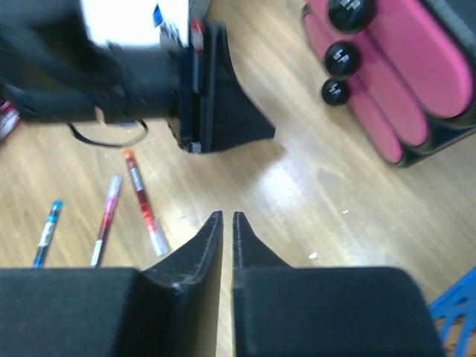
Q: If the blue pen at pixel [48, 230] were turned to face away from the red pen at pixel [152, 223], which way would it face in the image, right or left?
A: Left.
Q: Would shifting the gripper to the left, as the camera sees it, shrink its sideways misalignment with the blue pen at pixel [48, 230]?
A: Yes.
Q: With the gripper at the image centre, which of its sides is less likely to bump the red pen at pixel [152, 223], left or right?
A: Right.
